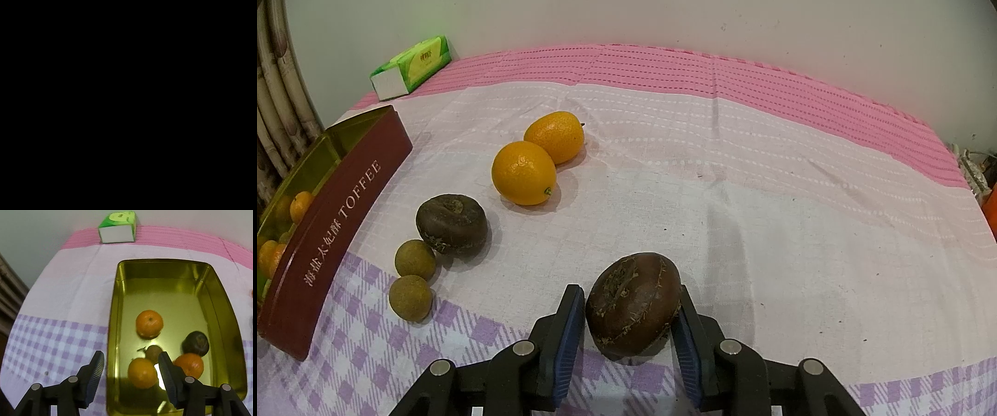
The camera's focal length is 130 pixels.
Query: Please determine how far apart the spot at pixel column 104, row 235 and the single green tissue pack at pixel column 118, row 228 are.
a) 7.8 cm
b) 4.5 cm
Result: b
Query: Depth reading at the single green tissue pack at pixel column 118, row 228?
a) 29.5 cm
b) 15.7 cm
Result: a
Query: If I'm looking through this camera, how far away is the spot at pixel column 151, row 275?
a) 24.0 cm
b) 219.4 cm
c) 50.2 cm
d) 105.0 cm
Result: a
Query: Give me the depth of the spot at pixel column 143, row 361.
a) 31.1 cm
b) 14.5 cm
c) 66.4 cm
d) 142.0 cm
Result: b
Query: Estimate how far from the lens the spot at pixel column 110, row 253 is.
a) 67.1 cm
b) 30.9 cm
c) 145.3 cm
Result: b
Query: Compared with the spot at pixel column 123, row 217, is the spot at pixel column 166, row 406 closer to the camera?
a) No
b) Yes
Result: b
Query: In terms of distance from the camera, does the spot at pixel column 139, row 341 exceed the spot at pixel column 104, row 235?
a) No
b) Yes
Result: a
